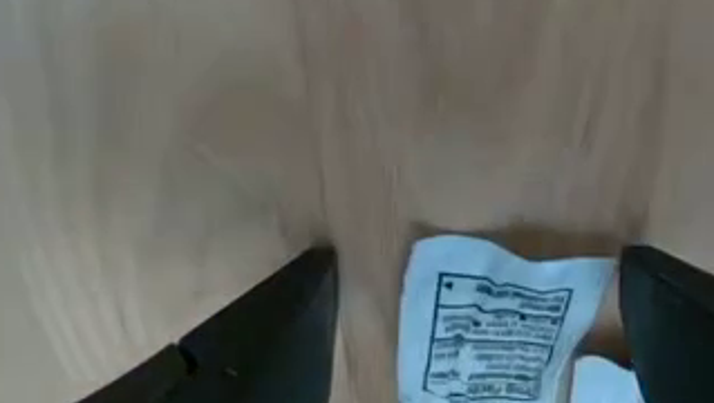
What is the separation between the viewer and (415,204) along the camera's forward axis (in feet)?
0.329

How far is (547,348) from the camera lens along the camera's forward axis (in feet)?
0.367

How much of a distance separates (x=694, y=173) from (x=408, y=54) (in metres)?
0.043

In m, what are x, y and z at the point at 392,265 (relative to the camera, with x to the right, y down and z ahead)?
(0.005, 0.009, 0.106)

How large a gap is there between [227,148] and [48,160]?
24 millimetres

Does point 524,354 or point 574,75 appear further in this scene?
point 524,354

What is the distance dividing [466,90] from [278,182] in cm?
2.8

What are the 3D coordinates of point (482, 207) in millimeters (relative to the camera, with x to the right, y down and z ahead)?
(18, 1, 100)

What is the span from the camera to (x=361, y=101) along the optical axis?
0.092 m

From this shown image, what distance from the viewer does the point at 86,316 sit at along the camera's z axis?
112 mm

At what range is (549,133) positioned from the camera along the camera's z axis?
0.308ft

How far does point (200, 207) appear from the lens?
0.101m

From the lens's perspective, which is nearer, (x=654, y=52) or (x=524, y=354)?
(x=654, y=52)

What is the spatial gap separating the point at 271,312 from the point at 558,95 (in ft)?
0.146

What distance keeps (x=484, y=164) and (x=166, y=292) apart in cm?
5.0

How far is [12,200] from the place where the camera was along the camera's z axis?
0.333ft

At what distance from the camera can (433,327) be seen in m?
0.110

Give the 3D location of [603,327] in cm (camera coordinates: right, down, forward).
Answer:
(3.8, 1.9, 11.1)

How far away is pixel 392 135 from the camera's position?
3.73 inches

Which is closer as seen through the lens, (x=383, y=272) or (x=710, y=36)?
(x=710, y=36)
